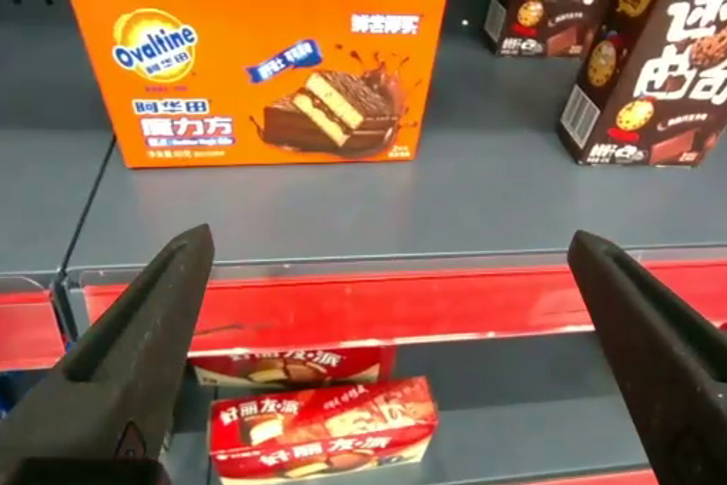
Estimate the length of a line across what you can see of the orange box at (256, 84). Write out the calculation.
Real span ≈ 17.2 cm
Endpoints: (100, 84), (428, 84)
Span in pixels = 428 - 100 = 328 px
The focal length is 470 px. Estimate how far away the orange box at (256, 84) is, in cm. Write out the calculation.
Distance from the camera = focal length × real span / span in pixels = 470 × 17.2 / 328 = 24.6 cm
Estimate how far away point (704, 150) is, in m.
0.308
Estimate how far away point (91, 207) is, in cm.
25.2
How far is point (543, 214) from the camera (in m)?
0.272
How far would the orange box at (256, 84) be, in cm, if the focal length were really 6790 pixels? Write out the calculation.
Distance from the camera = focal length × real span / span in pixels = 6790 × 17.2 / 328 = 356.1 cm
